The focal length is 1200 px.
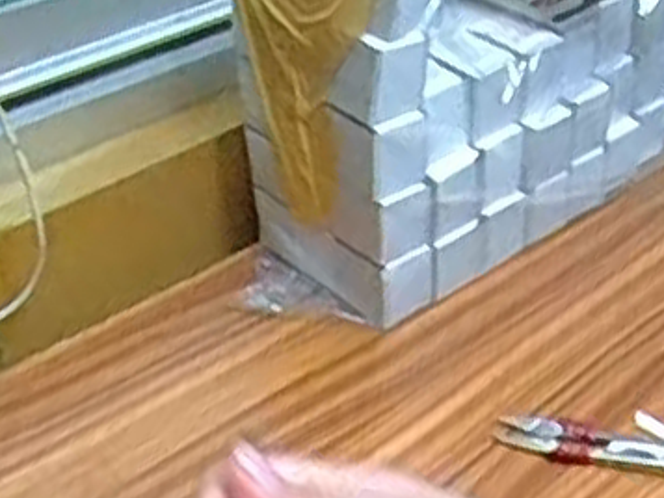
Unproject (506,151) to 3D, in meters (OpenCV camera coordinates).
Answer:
(0.103, -0.058, 0.704)

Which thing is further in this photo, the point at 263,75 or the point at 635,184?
the point at 635,184

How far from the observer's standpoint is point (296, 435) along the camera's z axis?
642mm

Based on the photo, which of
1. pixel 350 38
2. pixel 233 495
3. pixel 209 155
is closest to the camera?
pixel 233 495

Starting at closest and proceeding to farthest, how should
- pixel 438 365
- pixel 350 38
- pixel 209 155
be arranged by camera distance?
pixel 350 38
pixel 438 365
pixel 209 155

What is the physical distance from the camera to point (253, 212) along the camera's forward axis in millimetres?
777

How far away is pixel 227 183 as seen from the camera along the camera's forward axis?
76.6 cm

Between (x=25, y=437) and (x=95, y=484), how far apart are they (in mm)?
58

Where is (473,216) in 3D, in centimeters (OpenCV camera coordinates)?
(8.3, -1.9, 70.5)

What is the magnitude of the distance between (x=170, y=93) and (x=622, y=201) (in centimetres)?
31.1

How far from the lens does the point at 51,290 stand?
705 mm

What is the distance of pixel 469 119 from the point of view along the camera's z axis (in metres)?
0.679

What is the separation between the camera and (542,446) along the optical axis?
612 mm

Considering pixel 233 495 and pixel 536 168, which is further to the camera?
pixel 536 168

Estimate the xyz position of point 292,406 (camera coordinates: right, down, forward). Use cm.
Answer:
(-2.1, 8.4, 65.5)

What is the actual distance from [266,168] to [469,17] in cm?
15.1

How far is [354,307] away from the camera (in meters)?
0.716

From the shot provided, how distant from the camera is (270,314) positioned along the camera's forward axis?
71.3cm

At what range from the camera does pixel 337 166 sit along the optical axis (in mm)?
661

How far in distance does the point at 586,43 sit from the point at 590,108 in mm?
42

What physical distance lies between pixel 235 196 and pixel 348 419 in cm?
19.0

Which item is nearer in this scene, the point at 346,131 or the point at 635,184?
the point at 346,131

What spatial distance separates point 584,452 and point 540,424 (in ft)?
0.090
